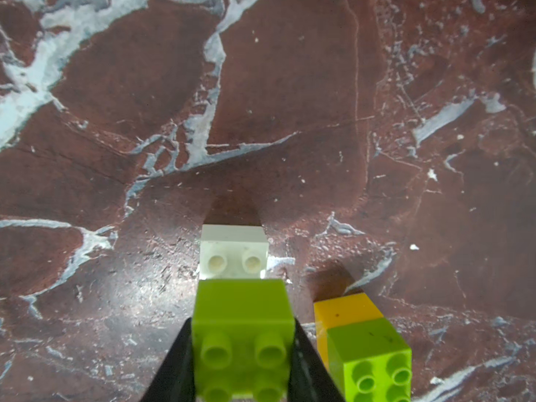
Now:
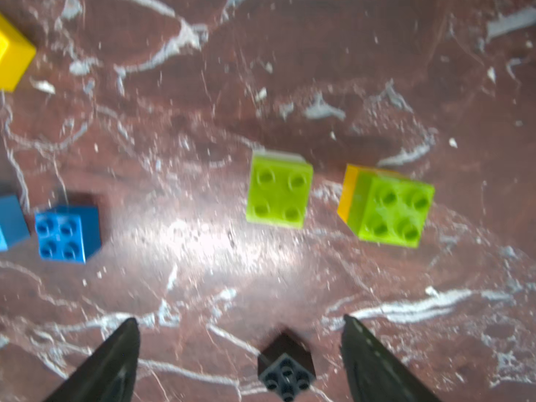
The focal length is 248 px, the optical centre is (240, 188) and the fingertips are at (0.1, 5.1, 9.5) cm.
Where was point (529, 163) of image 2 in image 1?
[493, 240]
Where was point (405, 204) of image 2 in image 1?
[387, 374]
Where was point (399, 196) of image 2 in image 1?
[379, 369]
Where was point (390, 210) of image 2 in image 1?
[372, 390]
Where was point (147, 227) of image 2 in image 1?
out of view
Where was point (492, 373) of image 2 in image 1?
out of view
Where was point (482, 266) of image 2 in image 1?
[478, 342]
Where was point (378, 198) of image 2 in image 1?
[356, 382]
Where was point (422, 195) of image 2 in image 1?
[402, 368]
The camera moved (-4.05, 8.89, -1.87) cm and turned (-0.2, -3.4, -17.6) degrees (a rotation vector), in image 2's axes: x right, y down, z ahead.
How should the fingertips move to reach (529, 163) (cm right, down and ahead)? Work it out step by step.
Match in image 1: (493, 240)
Lens distortion: small
Corrected for the turn = (493, 240) rotated by (0.2, 3.4, 17.6) degrees = (494, 323)
Shift in y = 323 - 163 = 160 px
Pixels from centre = 323 - 188 = 135 px
Depth = (focal length * move down - pixels from centre * move ahead) / shift = (248 * 8.89 - 135 * (-1.87)) / 160 = (2204.72 - (-252.45)) / 160 = 2457.17 / 160 = 15.4 cm
Right of the camera ≈ 18.0 cm
Down from the camera ≈ -1.4 cm
From the fingertips = (right, down, depth) - fingertips = (18.0, -1.4, 15.4) - (0.1, 5.1, 9.5) = (17.9, -6.5, 5.9) cm
Is that point where the fingertips would close? no
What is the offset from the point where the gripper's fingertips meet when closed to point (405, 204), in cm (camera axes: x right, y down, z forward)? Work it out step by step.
Match in image 1: (387, 374)
Lens distortion: small
Corrected for the turn = (387, 374) rotated by (0.2, 3.4, 17.6) degrees = (341, 417)
Shift in y = 417 - 204 = 213 px
Pixels from centre = 417 - 188 = 229 px
Depth = (focal length * move down - pixels from centre * move ahead) / shift = (248 * 8.89 - 229 * (-1.87)) / 213 = (2204.72 - (-428.23)) / 213 = 2632.95 / 213 = 12.4 cm
Right of the camera = (x - centre x) * depth / focal length = (405 - 240) * 12.4 / 248 = 8.2 cm
Down from the camera = (y - centre y) * depth / focal length = (204 - 188) * 12.4 / 248 = 0.8 cm
From the fingertips = (right, down, depth) - fingertips = (8.2, 0.8, 12.4) - (0.1, 5.1, 9.5) = (8.1, -4.3, 2.9) cm
Is that point where the fingertips would close? no
